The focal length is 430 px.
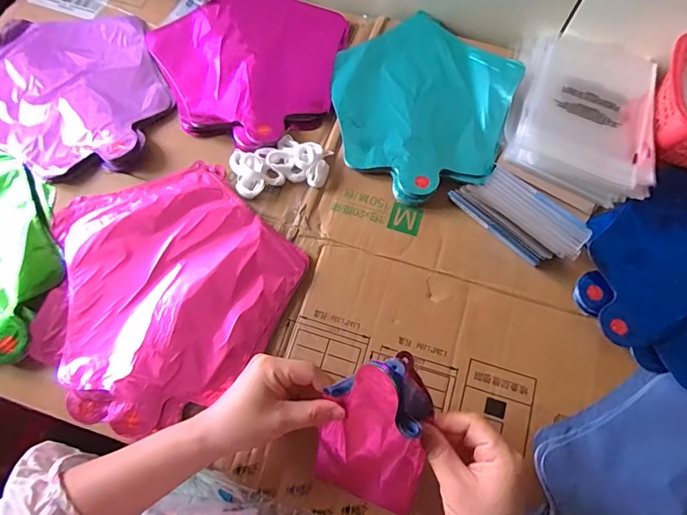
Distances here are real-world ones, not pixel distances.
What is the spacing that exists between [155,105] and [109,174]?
0.102 meters

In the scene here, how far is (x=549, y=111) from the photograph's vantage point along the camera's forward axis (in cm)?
48.8

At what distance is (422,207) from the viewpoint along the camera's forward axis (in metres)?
0.473

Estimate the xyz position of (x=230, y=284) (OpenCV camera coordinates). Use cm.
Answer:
(-11.3, 2.7, 43.1)

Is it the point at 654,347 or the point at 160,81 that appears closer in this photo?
the point at 654,347

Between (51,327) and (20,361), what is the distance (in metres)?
0.040

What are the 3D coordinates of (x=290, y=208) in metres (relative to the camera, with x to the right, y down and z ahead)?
(-0.058, -0.054, 0.476)

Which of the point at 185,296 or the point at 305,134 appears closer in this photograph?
the point at 185,296

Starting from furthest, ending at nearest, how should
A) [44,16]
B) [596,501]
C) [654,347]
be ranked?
[44,16], [654,347], [596,501]

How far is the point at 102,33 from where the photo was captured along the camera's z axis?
1.874 feet

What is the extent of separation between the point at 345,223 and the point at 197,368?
209 mm

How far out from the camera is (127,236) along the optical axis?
45.5 cm

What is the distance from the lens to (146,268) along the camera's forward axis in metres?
0.440

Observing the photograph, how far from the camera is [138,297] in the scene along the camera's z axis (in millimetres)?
430

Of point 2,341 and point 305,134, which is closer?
point 2,341

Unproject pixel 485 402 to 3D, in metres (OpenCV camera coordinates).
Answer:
(0.136, 0.138, 0.411)

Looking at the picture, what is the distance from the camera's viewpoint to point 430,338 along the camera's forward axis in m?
0.429

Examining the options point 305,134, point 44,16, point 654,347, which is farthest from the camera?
point 44,16

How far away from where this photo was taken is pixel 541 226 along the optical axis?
17.68 inches

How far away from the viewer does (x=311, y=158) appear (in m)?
0.479

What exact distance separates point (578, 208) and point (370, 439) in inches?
13.13

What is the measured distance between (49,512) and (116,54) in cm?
50.7

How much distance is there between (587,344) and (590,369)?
24 millimetres
